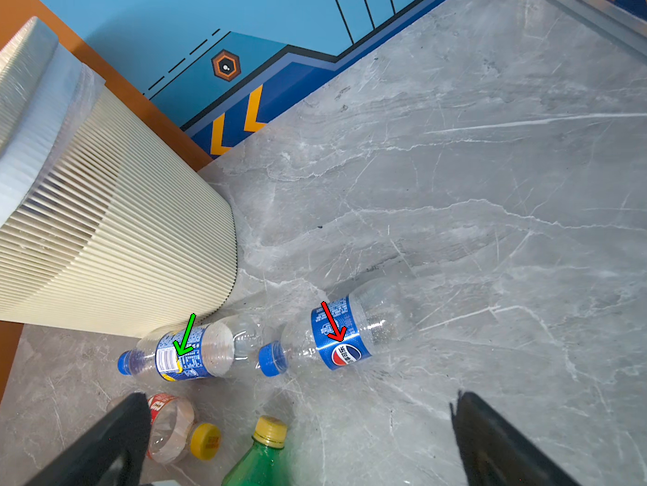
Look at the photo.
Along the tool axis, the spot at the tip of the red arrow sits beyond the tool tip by 144 mm.
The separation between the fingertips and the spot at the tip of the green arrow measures 308 mm.
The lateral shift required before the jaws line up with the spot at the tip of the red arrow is 38 mm right.
